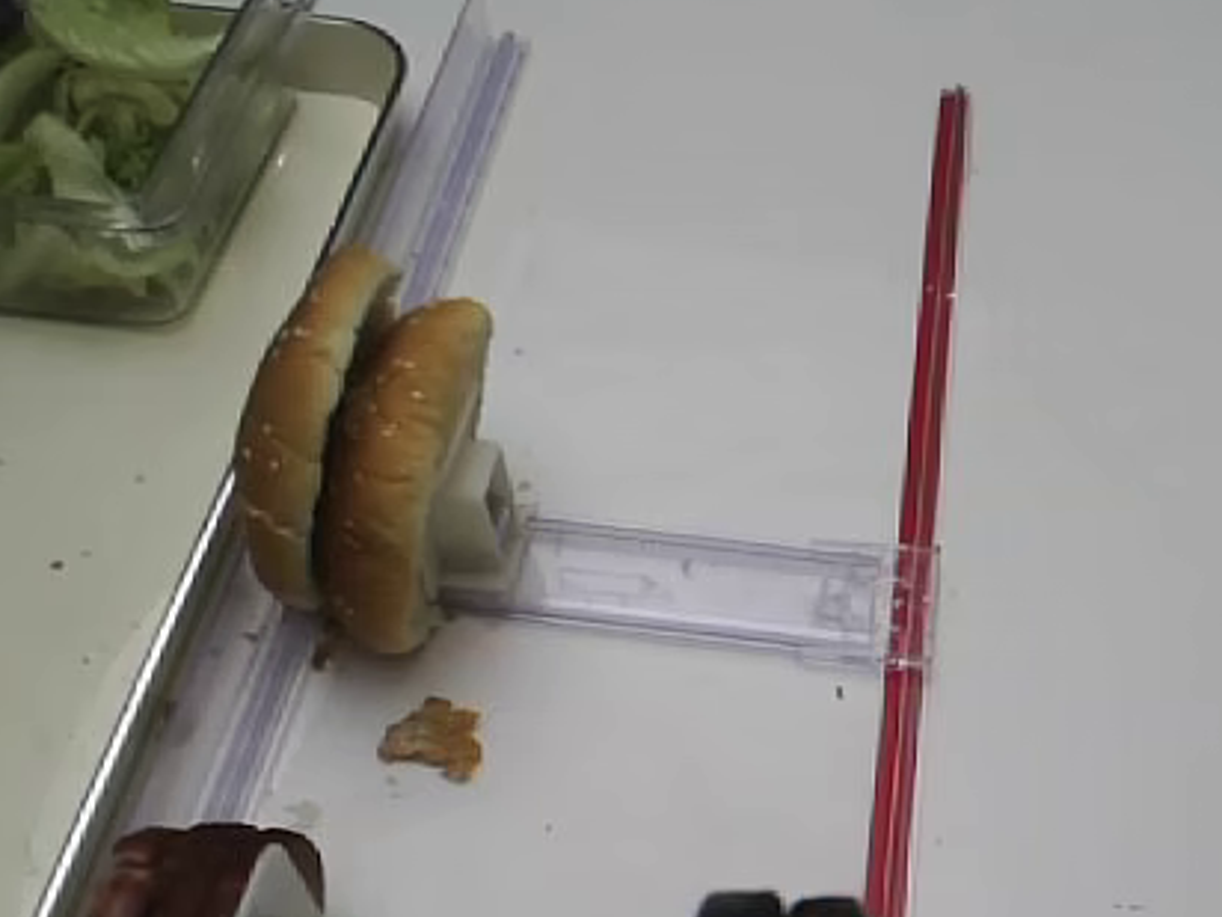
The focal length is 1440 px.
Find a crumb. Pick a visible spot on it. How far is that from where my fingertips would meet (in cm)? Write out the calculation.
Where the fingertips would meet: at (783, 905), depth ≈ 12.2 cm
Crumb: at (431, 737), depth ≈ 30.1 cm
Forward = object depth - fingertip depth = 30.1 - 12.2 = 17.9 cm
Right of the fingertips ≈ -7.4 cm
Down from the fingertips ≈ 0.2 cm
Distance = √(forward² + right² + down²) = √(17.9² + (-7.4)² + 0.2²) = 19.4 cm
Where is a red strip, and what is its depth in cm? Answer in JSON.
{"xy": [915, 505], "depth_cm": 34.0}
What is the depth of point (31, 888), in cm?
27.8
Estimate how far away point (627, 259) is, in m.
0.383
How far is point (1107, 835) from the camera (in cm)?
29.4
